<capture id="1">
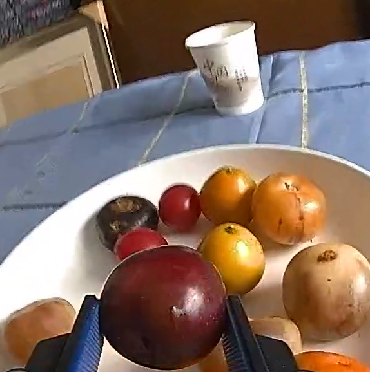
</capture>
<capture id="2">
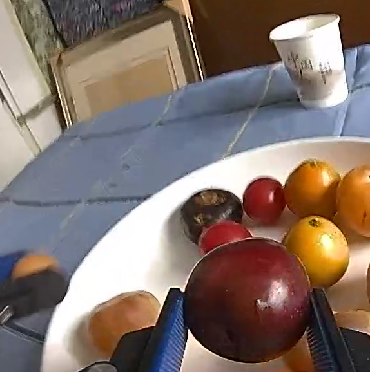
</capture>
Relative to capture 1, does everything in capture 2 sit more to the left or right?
right
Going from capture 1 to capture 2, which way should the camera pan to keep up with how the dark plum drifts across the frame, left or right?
right
